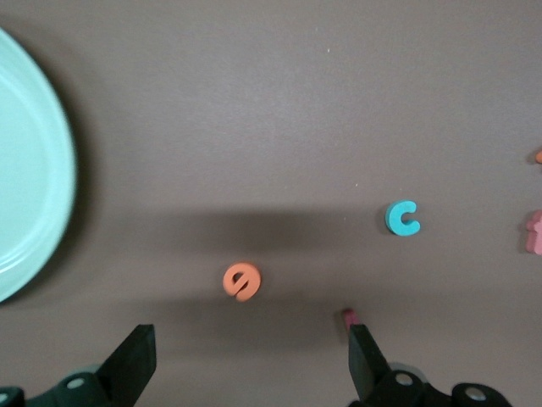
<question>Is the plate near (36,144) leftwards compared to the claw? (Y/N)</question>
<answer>Y</answer>
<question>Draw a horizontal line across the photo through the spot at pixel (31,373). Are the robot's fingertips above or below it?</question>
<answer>above</answer>
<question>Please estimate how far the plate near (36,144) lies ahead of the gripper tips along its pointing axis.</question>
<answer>56 mm</answer>
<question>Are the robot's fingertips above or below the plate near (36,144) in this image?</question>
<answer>below</answer>
